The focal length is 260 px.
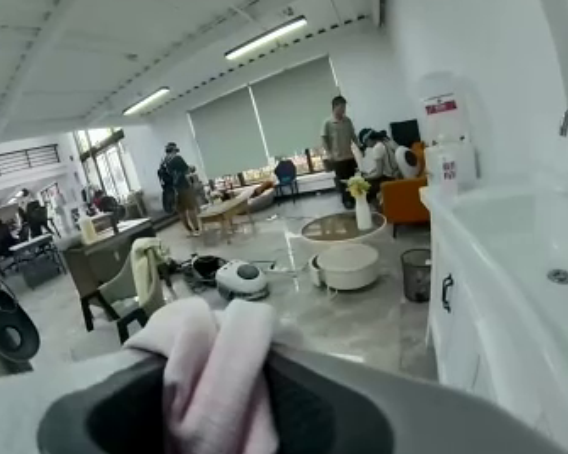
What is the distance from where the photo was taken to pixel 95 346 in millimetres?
920

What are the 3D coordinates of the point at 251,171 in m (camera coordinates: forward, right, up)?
(5.486, -0.674, 1.201)

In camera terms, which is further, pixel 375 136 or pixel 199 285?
pixel 375 136

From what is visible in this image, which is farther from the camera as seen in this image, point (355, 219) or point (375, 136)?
point (375, 136)

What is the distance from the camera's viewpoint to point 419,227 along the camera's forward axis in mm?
2673

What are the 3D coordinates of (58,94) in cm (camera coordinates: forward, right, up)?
(258.9, -327.8, 204.5)

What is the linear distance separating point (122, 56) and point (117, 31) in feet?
2.180

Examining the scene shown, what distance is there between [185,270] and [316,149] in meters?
3.666

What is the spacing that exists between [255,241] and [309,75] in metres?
3.442

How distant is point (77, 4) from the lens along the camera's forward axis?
3.771 feet

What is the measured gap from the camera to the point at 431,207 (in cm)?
91.5

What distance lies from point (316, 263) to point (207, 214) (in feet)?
6.271

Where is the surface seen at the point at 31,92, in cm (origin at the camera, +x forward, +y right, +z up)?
(212.2, -332.3, 187.6)

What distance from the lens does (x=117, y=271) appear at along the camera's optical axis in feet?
6.754

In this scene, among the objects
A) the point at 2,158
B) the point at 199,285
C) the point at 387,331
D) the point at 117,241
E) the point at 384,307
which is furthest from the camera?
the point at 2,158

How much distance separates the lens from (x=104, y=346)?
921mm

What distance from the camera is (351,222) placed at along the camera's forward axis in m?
1.915

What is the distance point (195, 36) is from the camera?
2.873 metres

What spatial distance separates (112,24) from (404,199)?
3502 millimetres

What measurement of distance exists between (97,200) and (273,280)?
3877mm

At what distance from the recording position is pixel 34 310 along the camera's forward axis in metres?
2.157

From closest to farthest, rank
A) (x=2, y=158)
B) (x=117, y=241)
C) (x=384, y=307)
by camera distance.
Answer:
1. (x=384, y=307)
2. (x=117, y=241)
3. (x=2, y=158)

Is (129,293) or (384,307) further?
(384,307)
